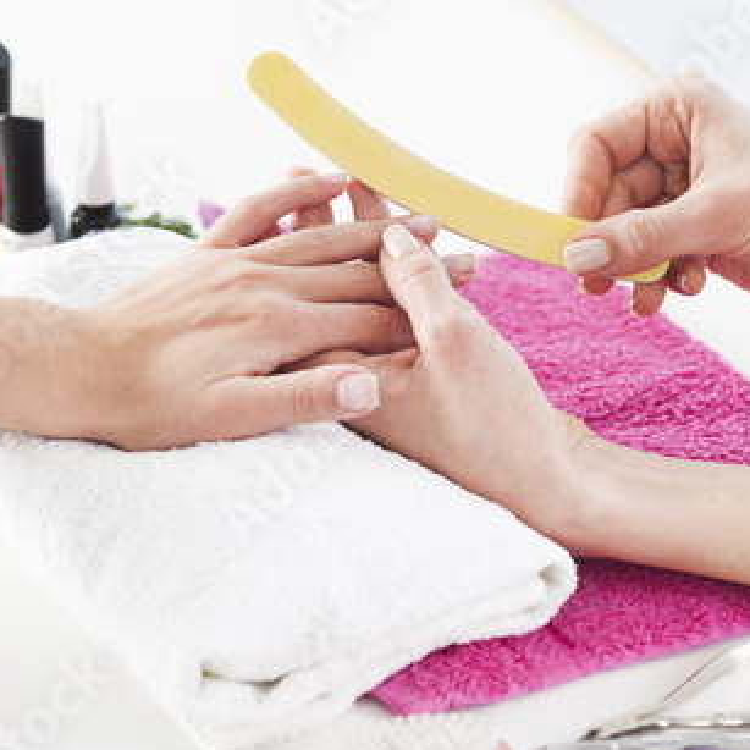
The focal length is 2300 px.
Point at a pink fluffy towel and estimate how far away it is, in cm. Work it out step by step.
Pixel: (638, 416)
Endpoints: (580, 675), (658, 318)
Size in the image = sqrt((658 - 580)**2 + (675 - 318)**2) = 365 px
Physical size ~ 13.8 cm
Depth = focal length * physical size / size in the image = 2300 * 13.8 / 365 = 87.0 cm
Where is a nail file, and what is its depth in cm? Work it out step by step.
Pixel: (414, 169)
Endpoints: (247, 76), (648, 282)
Size in the image = sqrt((648 - 247)**2 + (282 - 76)**2) = 451 px
Physical size ~ 16.5 cm
Depth = focal length * physical size / size in the image = 2300 * 16.5 / 451 = 84.1 cm
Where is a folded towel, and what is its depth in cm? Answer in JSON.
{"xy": [243, 543], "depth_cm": 73.2}
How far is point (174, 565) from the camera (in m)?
0.729
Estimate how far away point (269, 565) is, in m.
0.726
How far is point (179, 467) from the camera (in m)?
0.765
